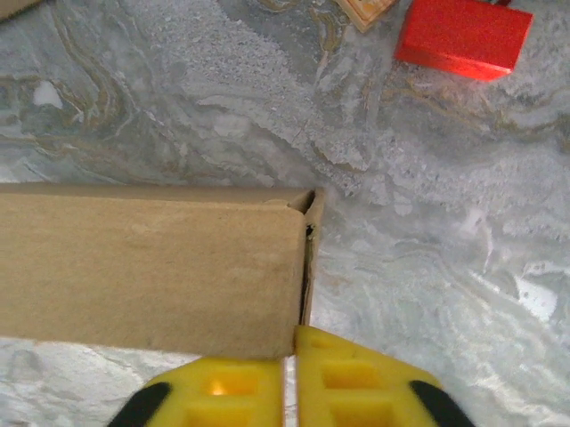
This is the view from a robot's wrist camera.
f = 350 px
### Should the gripper be moved down or up in the picture so that it moves toward the small wooden block at pixel (362, 12)?
Options: down | up
up

### Which way does the small wooden block at pixel (362, 12) need to move relative to the camera to reach the cardboard at pixel (171, 269), farther or closer?
Options: farther | closer
closer

### Getting the cardboard at pixel (171, 269) to the red block at pixel (472, 39) means moving it which way on screen, right or left?
Options: right | left
right

### Which side of the image would the small wooden block at pixel (362, 12) move toward on its way to the red block at pixel (472, 39), the left or the right?
Options: right | left
right

